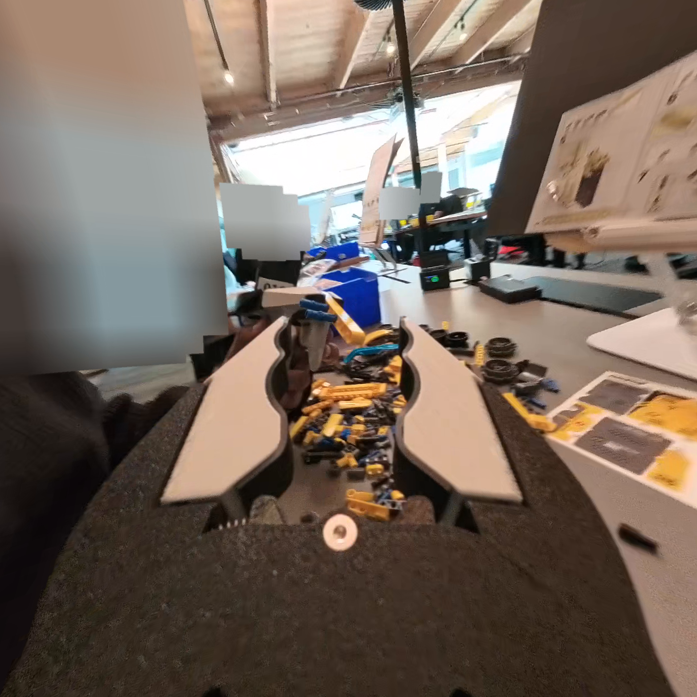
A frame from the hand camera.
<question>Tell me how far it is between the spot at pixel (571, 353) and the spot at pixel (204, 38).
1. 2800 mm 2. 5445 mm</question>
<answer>2</answer>
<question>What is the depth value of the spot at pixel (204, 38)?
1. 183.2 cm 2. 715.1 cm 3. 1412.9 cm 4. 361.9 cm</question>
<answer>4</answer>
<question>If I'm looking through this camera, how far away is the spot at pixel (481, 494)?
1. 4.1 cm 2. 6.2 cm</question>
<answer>2</answer>
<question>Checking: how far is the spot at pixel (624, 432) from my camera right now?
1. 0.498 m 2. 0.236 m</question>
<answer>2</answer>
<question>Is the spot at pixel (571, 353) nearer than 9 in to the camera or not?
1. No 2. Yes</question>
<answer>1</answer>
